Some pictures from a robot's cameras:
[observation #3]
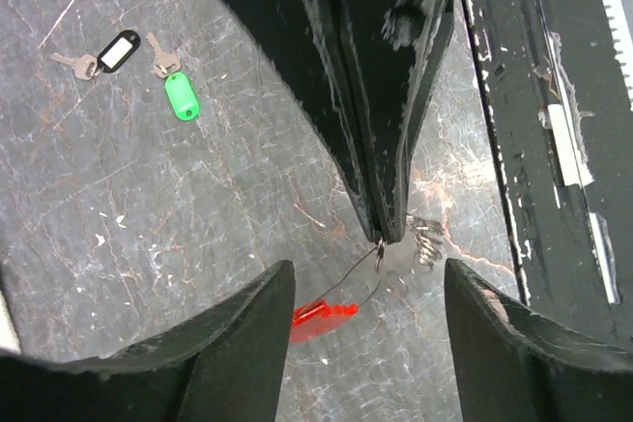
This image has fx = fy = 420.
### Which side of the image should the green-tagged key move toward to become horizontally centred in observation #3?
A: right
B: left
A

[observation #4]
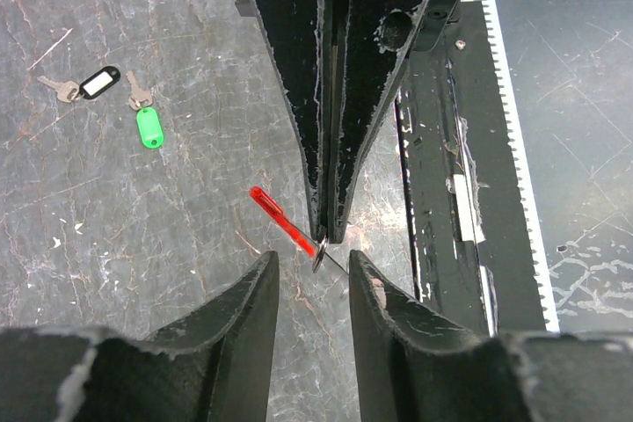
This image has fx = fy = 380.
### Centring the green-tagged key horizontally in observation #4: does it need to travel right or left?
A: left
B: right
B

